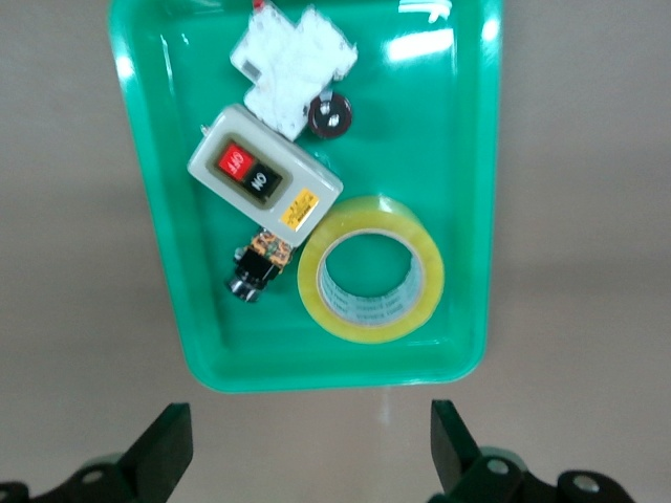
Question: Straight-line distance, gripper fingertips to the tape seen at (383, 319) in meters?
Answer: 0.174

Question: Which way is the green tray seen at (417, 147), left or right of the gripper jaws?
Answer: right

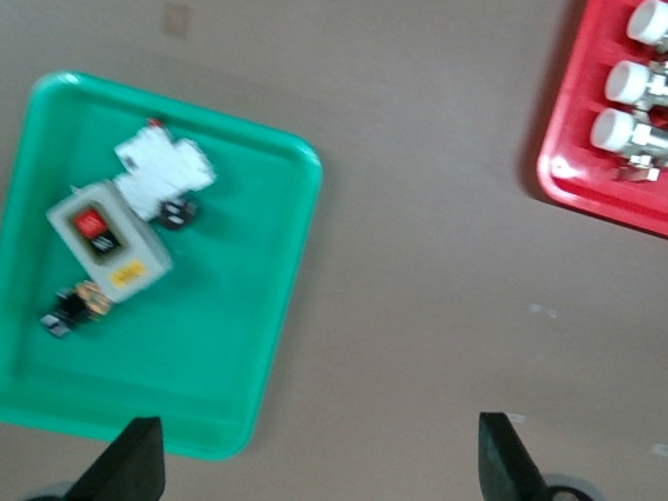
Question: Straight-line distance, gripper fingertips to the green tray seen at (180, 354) in meters?
Answer: 0.414

